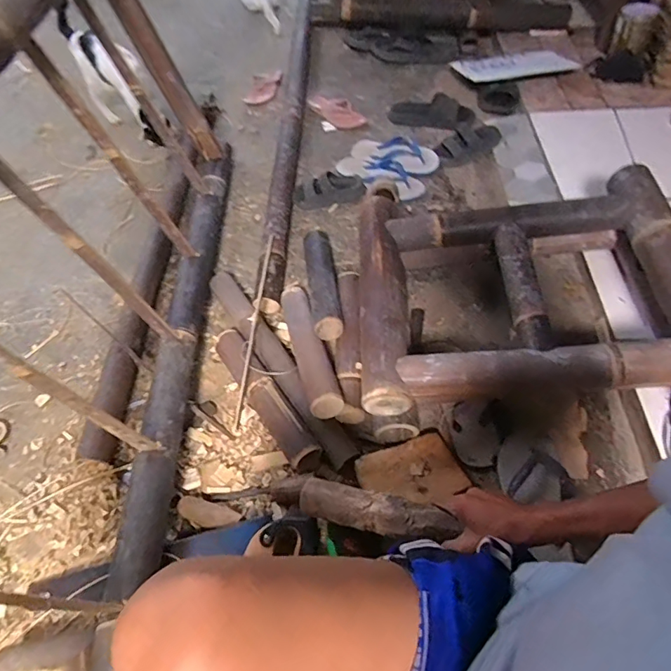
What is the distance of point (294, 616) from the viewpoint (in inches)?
12.67

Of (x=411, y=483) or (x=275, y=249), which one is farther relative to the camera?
(x=275, y=249)

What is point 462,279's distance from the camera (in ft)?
3.461

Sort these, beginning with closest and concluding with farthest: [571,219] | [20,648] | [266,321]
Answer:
[20,648] → [571,219] → [266,321]

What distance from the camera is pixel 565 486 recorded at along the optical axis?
751mm

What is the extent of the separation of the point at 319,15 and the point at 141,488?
5.457 feet

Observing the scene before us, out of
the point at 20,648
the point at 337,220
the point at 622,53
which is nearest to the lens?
the point at 20,648

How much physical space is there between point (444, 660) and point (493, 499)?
0.240 metres

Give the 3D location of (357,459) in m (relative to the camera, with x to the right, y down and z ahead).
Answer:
(0.038, 0.214, 0.805)

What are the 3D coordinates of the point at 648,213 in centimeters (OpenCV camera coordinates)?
(57.0, -22.2, 85.1)

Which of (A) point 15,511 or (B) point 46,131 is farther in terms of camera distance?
(B) point 46,131

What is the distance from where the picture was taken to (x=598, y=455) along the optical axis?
31.95 inches

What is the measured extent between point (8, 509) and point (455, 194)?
117.6cm

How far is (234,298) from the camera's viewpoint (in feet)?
3.351

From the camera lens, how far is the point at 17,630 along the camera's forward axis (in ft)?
2.315

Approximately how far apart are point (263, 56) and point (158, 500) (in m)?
1.492

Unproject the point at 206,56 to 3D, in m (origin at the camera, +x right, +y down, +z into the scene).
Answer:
(-0.438, -0.948, 1.586)

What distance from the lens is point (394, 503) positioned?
0.647 m

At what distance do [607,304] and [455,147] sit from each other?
1.897 ft

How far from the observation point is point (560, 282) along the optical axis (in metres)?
1.011

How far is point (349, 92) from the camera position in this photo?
152.3cm

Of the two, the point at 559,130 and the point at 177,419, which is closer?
the point at 177,419

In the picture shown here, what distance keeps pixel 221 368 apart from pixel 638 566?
83.5 centimetres
